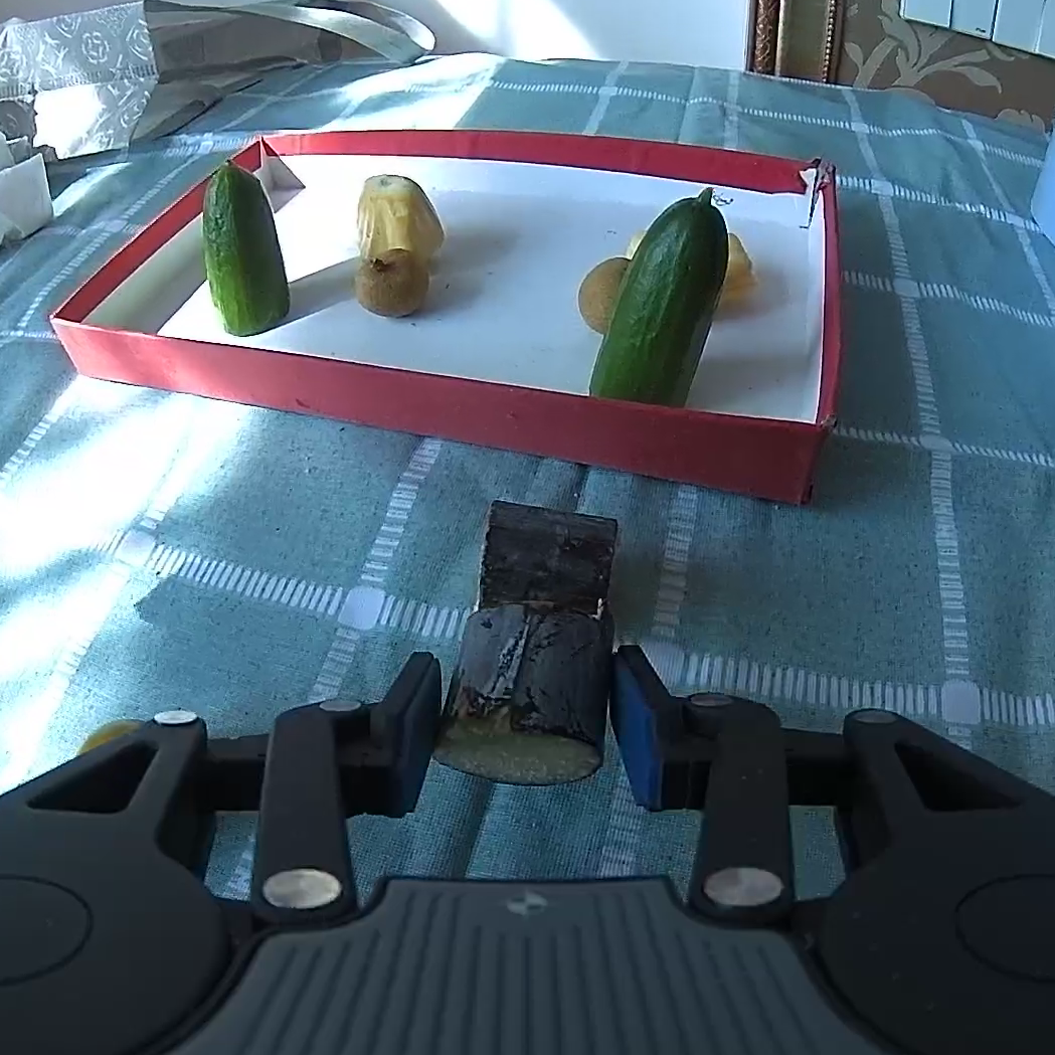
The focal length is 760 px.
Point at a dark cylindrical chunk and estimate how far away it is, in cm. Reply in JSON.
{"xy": [528, 696], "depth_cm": 12.5}
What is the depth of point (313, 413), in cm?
26.9
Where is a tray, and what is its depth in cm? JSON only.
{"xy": [500, 279], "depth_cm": 31.9}
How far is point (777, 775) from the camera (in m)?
0.075
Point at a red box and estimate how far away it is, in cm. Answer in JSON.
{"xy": [723, 451], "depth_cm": 22.2}
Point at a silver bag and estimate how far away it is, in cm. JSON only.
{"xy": [104, 78], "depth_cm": 46.2}
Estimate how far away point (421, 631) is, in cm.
21.2
